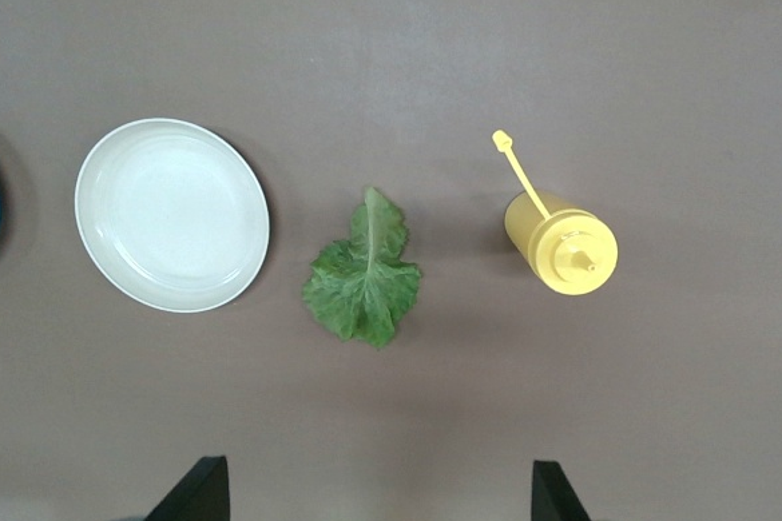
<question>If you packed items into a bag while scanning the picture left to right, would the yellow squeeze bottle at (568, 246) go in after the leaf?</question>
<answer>yes</answer>
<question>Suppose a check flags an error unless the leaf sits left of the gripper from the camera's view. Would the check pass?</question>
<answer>yes</answer>
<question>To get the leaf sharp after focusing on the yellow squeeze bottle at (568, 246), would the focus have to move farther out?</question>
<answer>yes</answer>
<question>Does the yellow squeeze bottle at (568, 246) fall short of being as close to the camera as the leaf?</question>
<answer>no</answer>
